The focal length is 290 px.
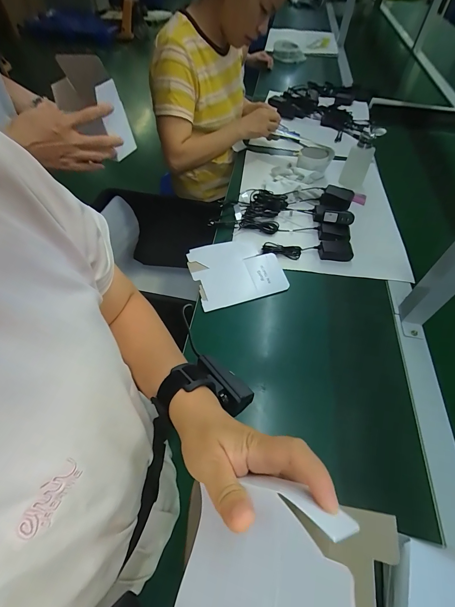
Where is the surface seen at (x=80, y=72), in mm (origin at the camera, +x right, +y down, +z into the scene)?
(-241, -378, 472)

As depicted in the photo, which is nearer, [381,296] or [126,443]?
[126,443]

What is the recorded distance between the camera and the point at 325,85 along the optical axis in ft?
3.858

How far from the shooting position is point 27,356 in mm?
152

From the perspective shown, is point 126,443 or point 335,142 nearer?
point 126,443

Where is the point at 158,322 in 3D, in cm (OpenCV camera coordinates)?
(-8.3, 2.2, 34.6)

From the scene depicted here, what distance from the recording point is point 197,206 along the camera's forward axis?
3.135ft

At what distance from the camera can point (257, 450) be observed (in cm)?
19.9

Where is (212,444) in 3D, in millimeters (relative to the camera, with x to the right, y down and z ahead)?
(-11, 101, 208)

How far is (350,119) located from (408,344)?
952 millimetres

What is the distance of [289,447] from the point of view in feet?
0.613

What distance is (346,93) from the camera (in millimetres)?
1148

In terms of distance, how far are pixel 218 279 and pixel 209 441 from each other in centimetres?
43.4

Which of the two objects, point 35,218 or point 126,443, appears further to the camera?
point 126,443

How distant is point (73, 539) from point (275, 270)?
1.797 ft

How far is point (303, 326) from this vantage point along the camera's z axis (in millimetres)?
619

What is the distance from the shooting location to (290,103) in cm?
109.2

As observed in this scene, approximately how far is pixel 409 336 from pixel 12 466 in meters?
0.618

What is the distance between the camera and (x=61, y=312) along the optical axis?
0.568 feet

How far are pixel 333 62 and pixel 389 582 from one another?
1844 mm

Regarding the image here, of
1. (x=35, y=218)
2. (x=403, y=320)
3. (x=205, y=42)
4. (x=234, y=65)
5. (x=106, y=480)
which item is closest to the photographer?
(x=35, y=218)

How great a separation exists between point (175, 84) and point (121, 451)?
32.25 inches

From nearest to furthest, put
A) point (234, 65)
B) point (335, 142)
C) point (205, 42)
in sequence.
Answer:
point (205, 42), point (234, 65), point (335, 142)
